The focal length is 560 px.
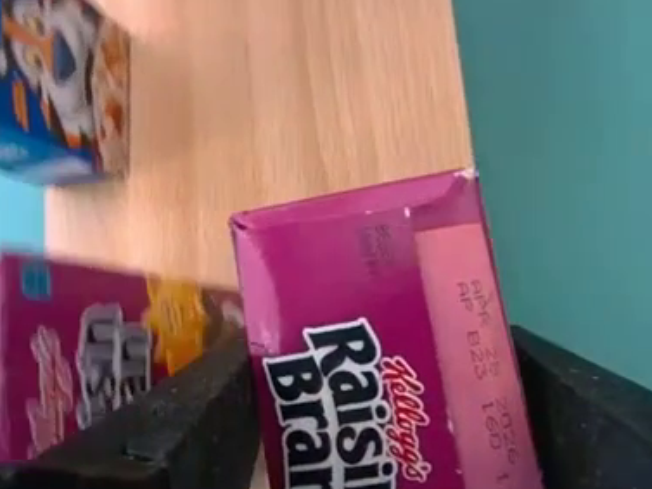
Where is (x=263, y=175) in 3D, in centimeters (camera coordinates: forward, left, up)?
(23.2, 2.6, 2.8)

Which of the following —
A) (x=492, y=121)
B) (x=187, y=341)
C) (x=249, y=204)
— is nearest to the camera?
(x=187, y=341)

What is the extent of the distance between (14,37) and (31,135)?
0.109 feet

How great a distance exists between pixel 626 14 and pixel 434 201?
8.45 inches

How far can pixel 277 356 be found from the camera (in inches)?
3.42

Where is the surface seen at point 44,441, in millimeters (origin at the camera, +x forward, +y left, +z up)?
(115, 58, -41)

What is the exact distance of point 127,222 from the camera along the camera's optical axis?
0.811 ft

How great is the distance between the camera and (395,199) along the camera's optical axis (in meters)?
0.087

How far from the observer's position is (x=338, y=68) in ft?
0.756

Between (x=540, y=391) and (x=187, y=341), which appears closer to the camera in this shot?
(x=540, y=391)

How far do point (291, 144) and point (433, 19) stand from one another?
7.5 centimetres

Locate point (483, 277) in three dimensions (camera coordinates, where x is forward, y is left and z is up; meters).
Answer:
(0.084, -0.024, -0.005)

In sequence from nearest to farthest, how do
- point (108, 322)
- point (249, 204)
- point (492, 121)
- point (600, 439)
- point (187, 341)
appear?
point (600, 439)
point (108, 322)
point (187, 341)
point (249, 204)
point (492, 121)

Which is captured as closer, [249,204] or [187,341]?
[187,341]

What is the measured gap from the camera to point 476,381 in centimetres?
8.2

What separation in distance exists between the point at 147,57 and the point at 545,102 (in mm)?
181

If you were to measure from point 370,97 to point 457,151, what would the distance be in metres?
0.042

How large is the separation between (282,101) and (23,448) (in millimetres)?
166

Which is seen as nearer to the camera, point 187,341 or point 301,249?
point 301,249

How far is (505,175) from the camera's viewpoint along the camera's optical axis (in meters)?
0.246

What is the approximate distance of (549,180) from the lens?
0.241 meters

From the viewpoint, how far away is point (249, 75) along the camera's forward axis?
0.242 meters

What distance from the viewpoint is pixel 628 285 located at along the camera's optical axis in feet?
0.743
